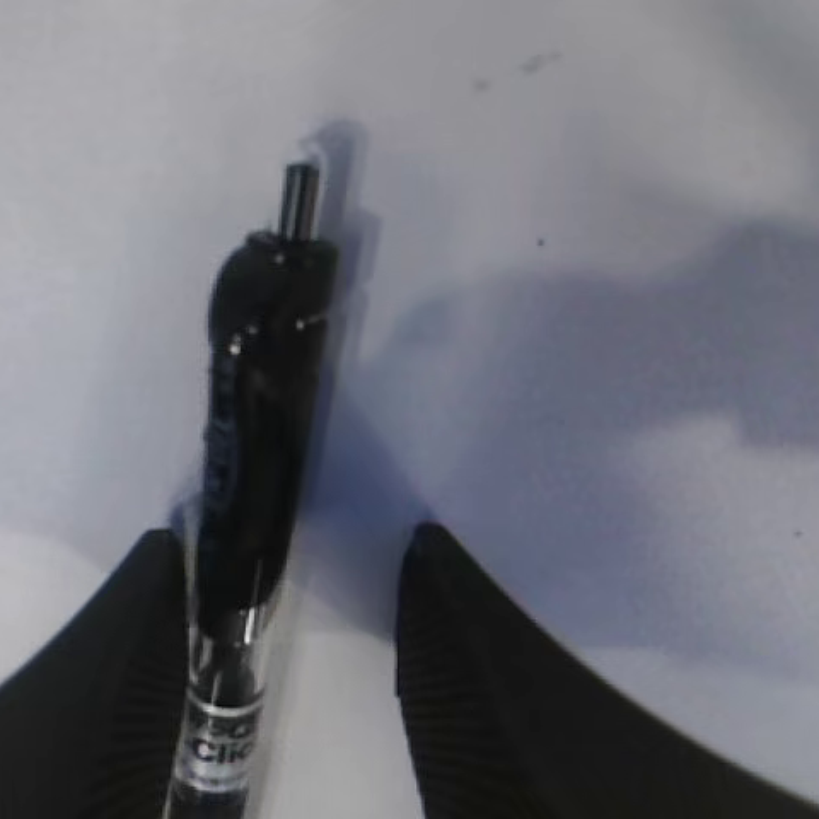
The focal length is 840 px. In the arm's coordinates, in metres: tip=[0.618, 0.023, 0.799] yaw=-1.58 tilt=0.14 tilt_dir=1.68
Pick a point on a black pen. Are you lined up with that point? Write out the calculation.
Black pen: at (275, 285)
Spot straight below the gripper: (287, 553)
Gap right in the picture ≈ -0.001 m
Gap up in the picture ≈ 0.042 m
Picture right, in the arm's axes = (cos(yaw), sin(yaw)) = (cos(-1.58), sin(-1.58)) = (-0.009, -1.000)
Picture up, in the arm's axes = (-sin(yaw), cos(yaw)) = (1.000, -0.009)
Move = gap right × picture right + gap up × picture up = -0.001 × (-0.009, -1.000) + 0.042 × (1.000, -0.009) = (0.042, 0.001) m
New position = tip + move = (0.618, 0.023) + (0.042, 0.001) = (0.660, 0.024) m
Length of the move = √(0.042² + 0.001²) = 0.042 m
Lined up (within 0.02 m)? 0.042 ≥ 0.02, so no
